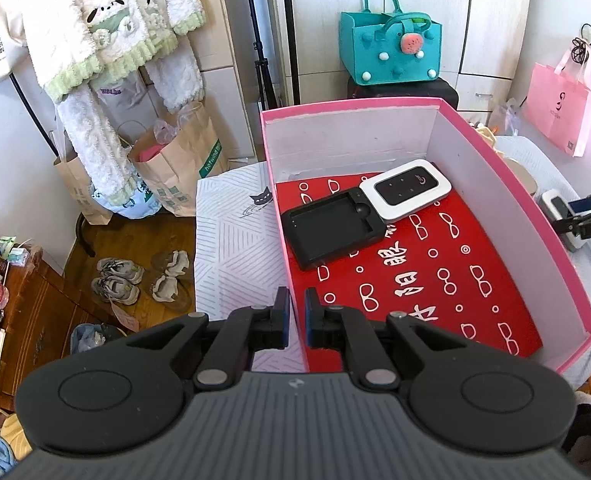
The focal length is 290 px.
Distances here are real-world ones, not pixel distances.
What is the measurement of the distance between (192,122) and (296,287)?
80.2 centimetres

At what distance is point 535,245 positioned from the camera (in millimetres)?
175

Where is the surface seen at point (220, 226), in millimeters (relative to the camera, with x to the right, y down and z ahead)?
(-82, -14, 309)

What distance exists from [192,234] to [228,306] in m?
0.93

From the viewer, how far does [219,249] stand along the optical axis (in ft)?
0.96

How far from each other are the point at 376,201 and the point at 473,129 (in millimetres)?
128

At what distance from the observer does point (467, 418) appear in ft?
0.13

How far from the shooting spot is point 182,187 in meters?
0.86

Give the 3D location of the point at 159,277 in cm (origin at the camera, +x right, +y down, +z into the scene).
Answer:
(-50.3, 14.5, 98.1)

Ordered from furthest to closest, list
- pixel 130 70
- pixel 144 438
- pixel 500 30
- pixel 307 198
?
pixel 500 30, pixel 130 70, pixel 307 198, pixel 144 438

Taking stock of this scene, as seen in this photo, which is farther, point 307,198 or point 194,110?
point 194,110

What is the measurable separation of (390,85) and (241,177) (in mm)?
658

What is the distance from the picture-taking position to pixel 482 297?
0.21 m

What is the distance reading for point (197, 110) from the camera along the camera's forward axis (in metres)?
0.86

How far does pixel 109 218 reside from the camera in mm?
1003

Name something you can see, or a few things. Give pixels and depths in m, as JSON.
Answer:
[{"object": "black tray", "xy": [334, 228], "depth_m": 0.271}, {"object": "pink box", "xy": [484, 163], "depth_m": 0.225}]

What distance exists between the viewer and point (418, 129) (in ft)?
0.96

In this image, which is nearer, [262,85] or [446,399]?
[446,399]
